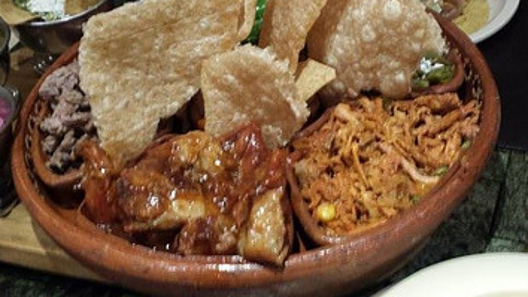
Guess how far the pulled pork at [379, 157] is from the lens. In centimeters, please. 82.5 centimeters.
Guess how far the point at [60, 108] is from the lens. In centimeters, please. 89.0 centimeters.
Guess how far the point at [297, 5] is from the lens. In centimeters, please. 85.1 centimeters.
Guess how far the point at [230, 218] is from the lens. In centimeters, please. 77.8 centimeters.
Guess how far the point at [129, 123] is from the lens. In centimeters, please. 84.6 centimeters.
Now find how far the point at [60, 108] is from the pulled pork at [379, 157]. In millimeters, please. 242 millimeters.
